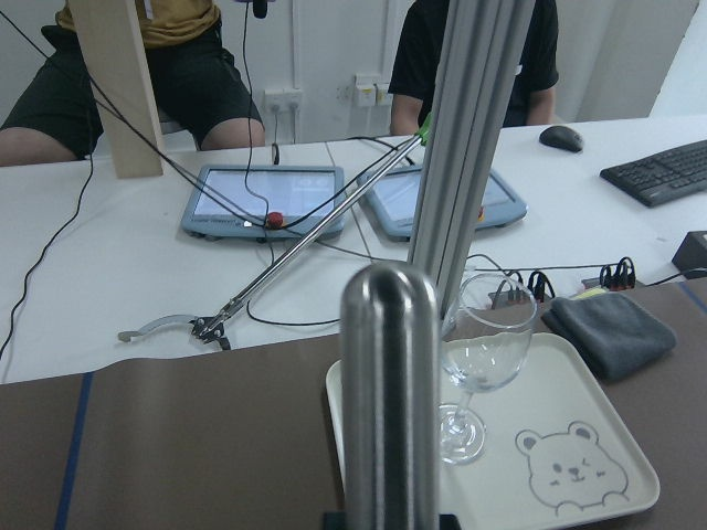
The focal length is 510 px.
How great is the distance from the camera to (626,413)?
54.1 centimetres

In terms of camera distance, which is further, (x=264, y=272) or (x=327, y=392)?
(x=264, y=272)

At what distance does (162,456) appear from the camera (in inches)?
19.34

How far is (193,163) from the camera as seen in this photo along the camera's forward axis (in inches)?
39.36

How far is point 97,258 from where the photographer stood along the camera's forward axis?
81.0 centimetres

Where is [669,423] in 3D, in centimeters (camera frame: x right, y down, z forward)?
(32.9, 16.2, 53.3)

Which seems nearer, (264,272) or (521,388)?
(521,388)

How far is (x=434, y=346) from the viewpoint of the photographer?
4.07 inches

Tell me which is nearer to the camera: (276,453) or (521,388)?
(276,453)

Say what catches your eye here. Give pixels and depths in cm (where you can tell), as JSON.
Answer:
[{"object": "wine glass", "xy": [477, 370]}, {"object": "tray", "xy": [597, 425], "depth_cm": 52.8}]

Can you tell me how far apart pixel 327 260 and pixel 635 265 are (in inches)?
19.72

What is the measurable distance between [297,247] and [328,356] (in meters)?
0.259

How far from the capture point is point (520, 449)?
50.7 centimetres

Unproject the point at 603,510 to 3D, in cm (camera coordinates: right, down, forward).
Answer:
(22.6, 22.0, 46.4)

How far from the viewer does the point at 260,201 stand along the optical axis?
0.909m

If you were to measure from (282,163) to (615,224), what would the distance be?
0.630 meters

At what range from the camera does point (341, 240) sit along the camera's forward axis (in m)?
0.887

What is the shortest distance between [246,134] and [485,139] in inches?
28.84
